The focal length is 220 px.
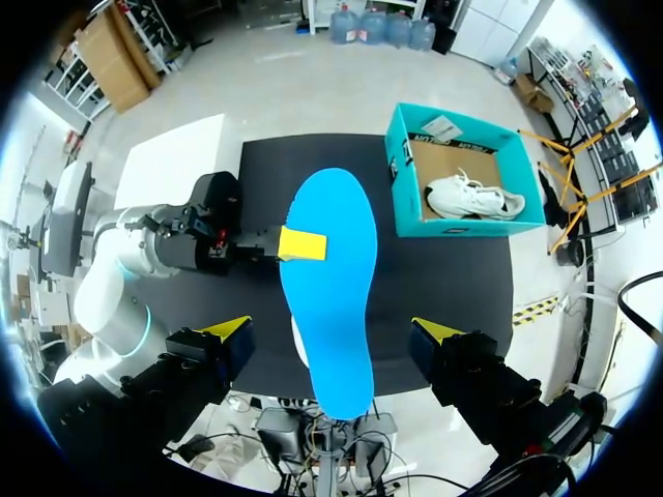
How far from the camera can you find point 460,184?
45.6 cm

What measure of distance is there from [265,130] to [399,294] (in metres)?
1.511

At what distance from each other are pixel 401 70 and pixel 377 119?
79.0 centimetres

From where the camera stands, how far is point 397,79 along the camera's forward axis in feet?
4.962

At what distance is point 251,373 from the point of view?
1.534 feet

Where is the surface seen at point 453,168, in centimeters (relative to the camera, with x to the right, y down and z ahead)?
(34.7, -22.0, 54.0)

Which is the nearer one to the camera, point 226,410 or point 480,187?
point 480,187

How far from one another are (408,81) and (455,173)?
1.649m

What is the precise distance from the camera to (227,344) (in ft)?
0.251

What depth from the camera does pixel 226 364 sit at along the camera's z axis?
2.88 inches

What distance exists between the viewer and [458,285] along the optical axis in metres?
0.498

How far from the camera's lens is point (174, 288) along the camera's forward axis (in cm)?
50.0

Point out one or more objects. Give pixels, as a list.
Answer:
- insole (334, 300)

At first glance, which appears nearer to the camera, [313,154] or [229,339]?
[229,339]

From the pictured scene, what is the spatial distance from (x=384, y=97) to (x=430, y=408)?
7.790 ft

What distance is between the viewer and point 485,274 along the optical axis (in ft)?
1.644

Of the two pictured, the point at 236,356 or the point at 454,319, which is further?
the point at 454,319

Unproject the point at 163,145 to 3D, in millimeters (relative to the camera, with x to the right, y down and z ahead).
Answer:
(-460, -268, 416)
